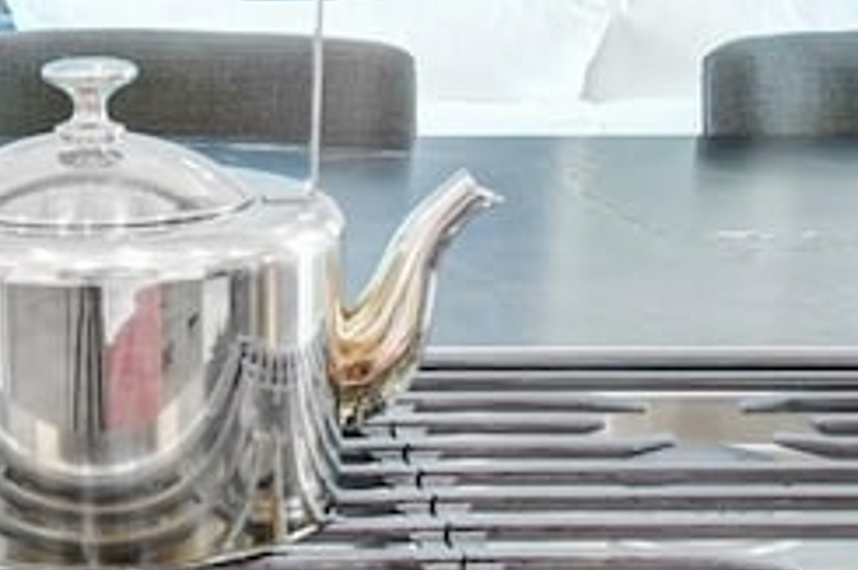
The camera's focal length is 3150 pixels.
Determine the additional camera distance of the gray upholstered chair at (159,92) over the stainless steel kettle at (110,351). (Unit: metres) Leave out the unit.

1.26

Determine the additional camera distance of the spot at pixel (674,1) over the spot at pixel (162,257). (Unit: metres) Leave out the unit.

2.84

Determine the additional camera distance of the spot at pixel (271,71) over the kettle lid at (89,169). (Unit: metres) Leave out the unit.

1.18

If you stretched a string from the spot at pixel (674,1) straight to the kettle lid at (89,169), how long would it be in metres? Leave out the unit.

2.96

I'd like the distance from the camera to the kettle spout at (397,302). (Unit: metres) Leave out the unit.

1.54

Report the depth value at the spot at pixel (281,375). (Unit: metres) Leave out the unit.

1.45

